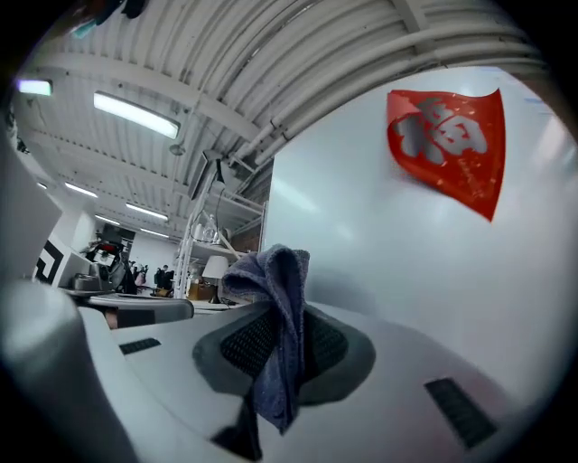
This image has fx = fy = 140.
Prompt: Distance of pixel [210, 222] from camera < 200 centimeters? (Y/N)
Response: Y

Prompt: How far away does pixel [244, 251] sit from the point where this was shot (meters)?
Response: about 1.612 meters

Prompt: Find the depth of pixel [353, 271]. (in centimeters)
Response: about 11.3 centimeters

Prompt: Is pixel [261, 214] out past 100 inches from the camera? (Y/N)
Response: N

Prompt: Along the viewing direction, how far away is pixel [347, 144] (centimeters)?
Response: about 15.3 centimeters

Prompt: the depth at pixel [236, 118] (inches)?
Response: about 46.0 inches

